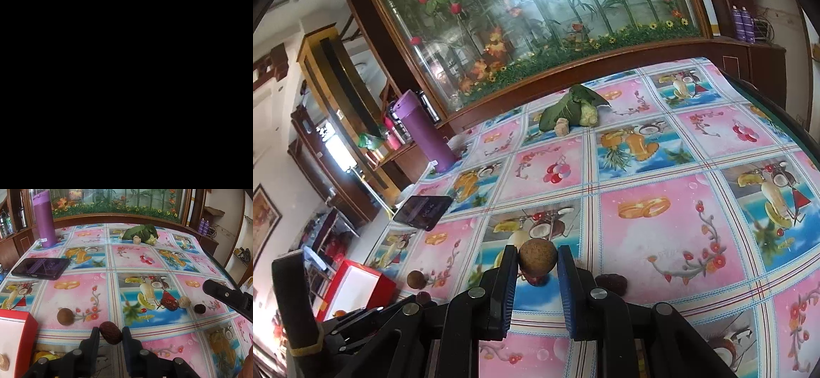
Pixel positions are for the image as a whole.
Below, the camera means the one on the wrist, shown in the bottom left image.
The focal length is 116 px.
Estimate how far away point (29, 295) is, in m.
0.198
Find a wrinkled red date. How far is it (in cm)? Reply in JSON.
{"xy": [111, 335], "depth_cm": 11.7}
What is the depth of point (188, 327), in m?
0.160
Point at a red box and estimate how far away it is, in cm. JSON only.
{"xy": [26, 333], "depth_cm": 11.2}
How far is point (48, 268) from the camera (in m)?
0.237
